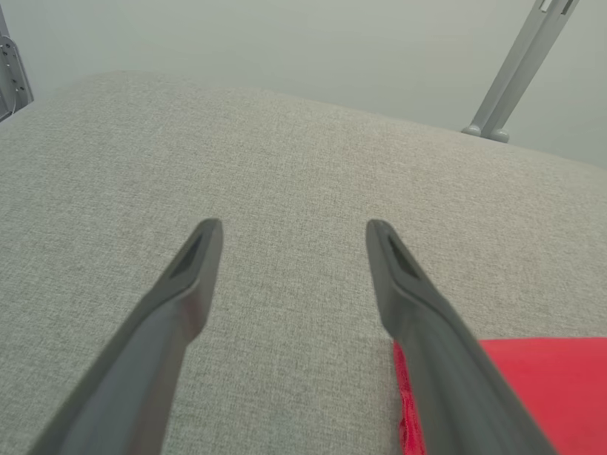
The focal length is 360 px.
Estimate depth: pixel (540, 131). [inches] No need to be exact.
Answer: Pixel (540, 131) sits 27 inches from the camera.
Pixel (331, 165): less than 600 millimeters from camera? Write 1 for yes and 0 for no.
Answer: 1
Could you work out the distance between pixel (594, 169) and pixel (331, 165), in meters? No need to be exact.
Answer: From pixel (594, 169) to pixel (331, 165) it is 0.30 meters.
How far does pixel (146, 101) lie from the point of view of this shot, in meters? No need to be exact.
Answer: The range from the camera to pixel (146, 101) is 0.33 meters.
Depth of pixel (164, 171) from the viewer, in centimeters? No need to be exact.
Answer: Pixel (164, 171) is at a depth of 26 centimeters.
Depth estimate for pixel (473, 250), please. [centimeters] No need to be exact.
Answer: From the lens, pixel (473, 250) is about 26 centimeters away.
